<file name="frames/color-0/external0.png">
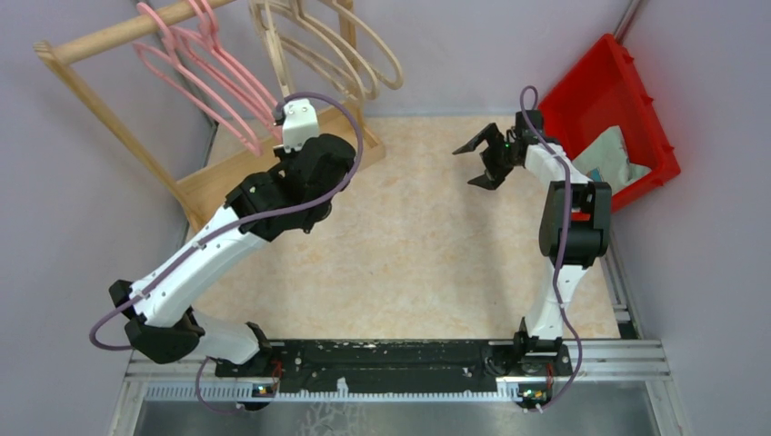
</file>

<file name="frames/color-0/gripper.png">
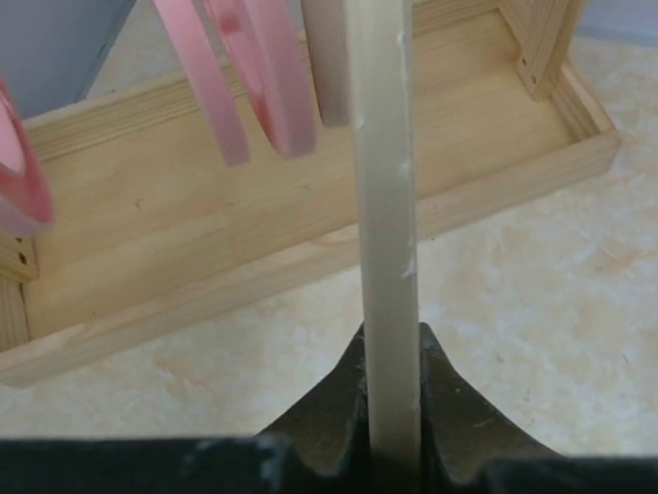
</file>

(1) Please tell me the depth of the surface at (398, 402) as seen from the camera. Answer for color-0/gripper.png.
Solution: Approximately 8.8cm
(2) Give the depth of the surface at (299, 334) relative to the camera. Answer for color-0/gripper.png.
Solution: Approximately 51.9cm
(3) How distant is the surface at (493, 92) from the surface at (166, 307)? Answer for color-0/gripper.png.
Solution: Approximately 37.3cm
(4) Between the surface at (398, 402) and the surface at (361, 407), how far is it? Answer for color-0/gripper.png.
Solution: Approximately 0.6cm
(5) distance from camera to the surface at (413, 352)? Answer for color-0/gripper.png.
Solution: Approximately 8.5cm
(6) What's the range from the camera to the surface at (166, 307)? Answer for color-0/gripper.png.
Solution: Approximately 49.1cm
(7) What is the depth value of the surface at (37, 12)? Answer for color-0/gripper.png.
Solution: Approximately 63.7cm
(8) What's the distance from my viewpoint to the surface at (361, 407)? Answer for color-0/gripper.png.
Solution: Approximately 9.1cm
